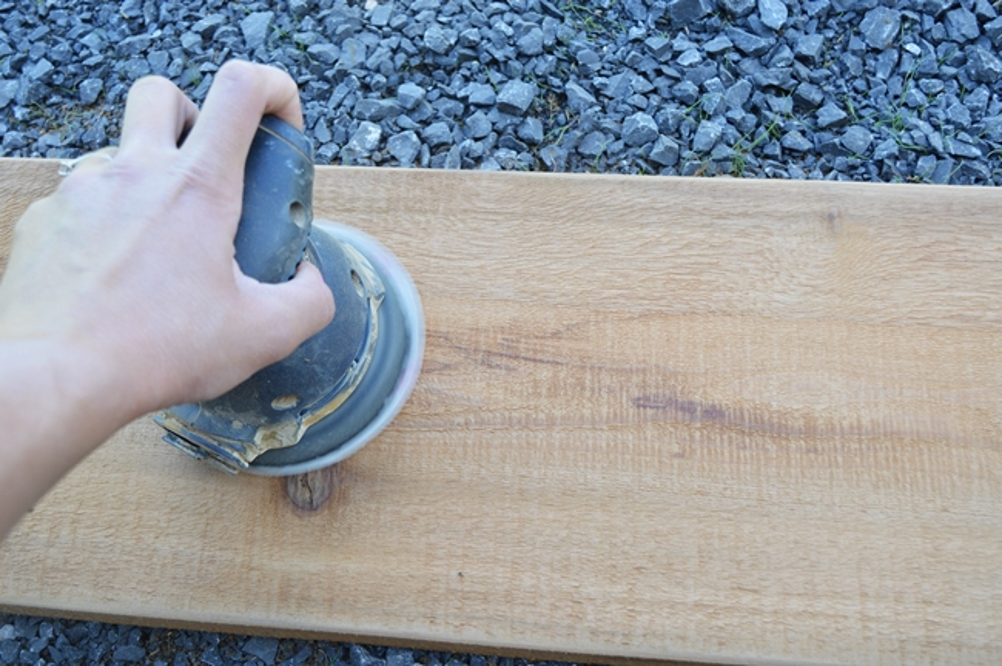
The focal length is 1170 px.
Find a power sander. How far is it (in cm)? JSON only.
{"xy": [330, 359], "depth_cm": 54.9}
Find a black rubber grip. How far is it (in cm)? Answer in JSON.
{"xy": [275, 202], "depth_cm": 47.6}
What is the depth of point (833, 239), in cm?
64.2
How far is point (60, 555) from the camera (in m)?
0.613
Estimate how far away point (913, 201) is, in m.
0.644
